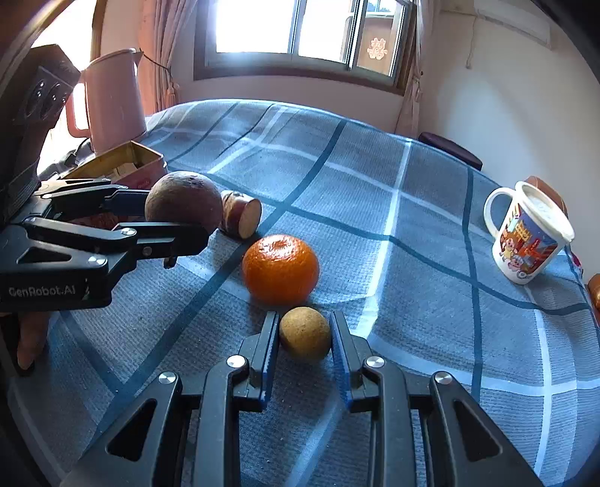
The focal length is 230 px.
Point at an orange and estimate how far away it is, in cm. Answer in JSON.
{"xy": [280, 268], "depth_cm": 12.3}
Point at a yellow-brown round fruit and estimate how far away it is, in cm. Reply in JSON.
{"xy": [305, 333], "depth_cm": 10.0}
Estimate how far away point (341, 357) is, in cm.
8.2
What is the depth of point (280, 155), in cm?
28.0
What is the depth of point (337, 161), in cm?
27.9
